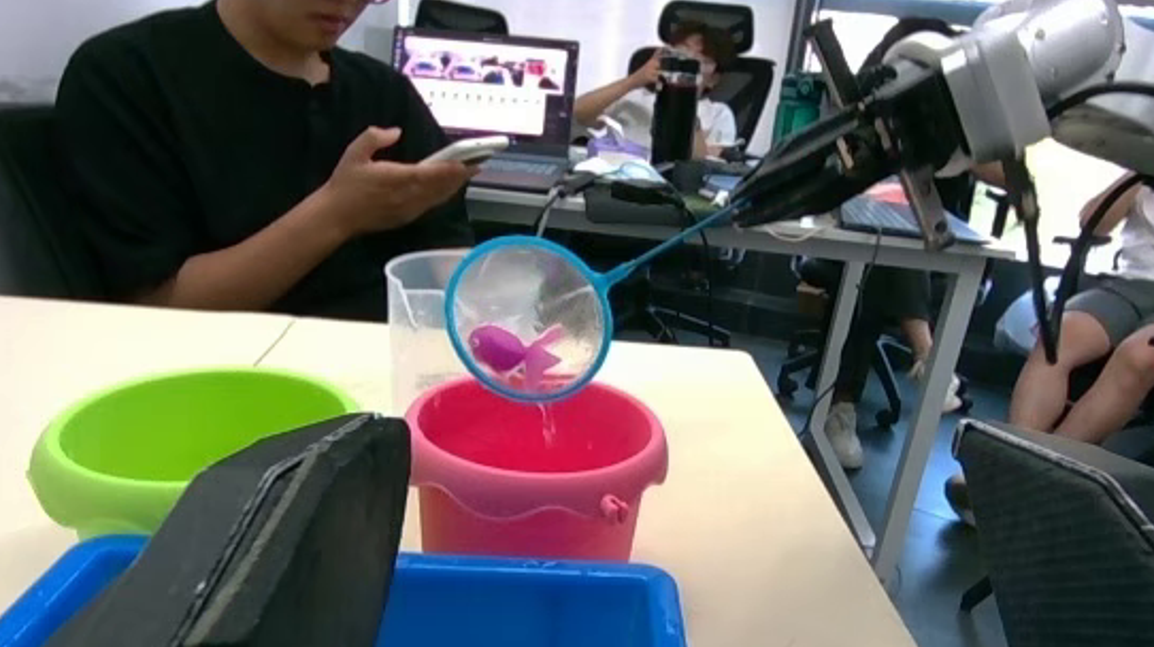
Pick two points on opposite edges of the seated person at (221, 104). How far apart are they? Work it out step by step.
True span ≈ 41.0 cm
Edges: (56, 104), (426, 104)
Span in pixels = 426 − 56 = 370 px
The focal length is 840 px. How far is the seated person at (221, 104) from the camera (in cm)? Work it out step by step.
Distance = focal length × true span ÷ span in pixels = 840 × 41.0 ÷ 370 = 93.1 cm
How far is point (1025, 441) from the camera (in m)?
0.089
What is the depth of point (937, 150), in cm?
38.6
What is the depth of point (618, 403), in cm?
37.3
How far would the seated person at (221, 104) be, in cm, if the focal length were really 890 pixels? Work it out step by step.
Distance = focal length × true span ÷ span in pixels = 890 × 41.0 ÷ 370 = 98.6 cm
